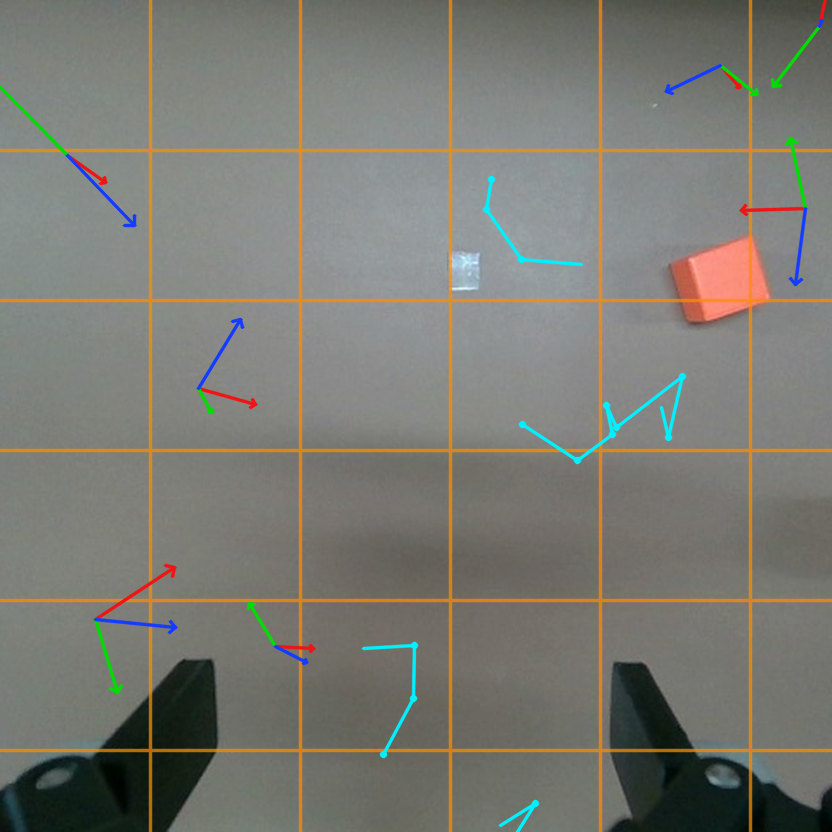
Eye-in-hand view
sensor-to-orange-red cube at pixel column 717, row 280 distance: 19 inches
